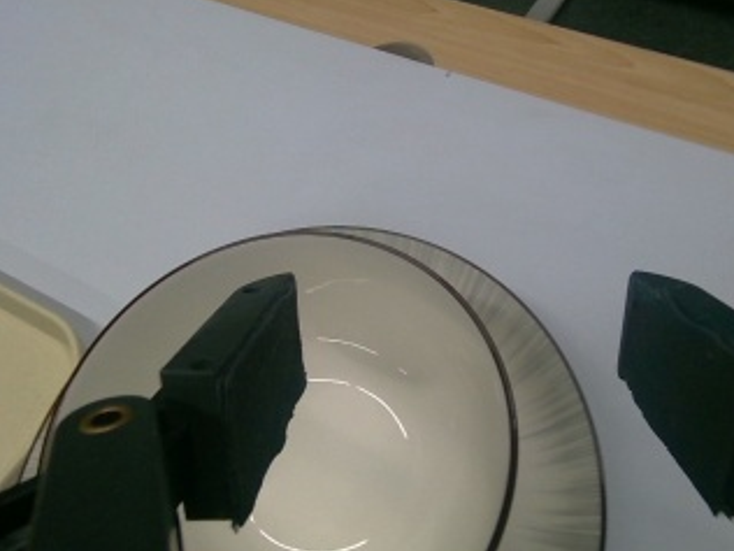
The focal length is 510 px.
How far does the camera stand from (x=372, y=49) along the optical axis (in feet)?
1.015

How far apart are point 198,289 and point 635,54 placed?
31.0cm

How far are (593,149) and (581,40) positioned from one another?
0.118m

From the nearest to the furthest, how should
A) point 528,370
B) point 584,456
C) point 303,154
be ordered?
1. point 584,456
2. point 528,370
3. point 303,154

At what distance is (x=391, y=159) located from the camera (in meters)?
0.263

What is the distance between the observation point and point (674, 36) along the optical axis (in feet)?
4.009

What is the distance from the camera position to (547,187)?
0.800 ft

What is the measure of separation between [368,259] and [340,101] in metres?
0.169

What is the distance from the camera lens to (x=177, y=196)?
265mm

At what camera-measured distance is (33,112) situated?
30.9cm

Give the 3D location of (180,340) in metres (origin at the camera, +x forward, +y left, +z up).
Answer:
(0.149, 0.053, -0.019)

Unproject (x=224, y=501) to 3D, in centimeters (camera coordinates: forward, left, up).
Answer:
(7.4, 2.0, -3.2)

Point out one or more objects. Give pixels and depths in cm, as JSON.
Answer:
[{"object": "bowl", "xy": [389, 403], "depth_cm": 19.5}]

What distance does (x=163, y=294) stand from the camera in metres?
0.146

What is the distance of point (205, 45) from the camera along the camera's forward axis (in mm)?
328

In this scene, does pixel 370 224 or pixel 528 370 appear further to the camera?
pixel 370 224

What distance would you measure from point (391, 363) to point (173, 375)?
0.133 meters

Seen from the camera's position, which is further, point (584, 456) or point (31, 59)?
point (31, 59)
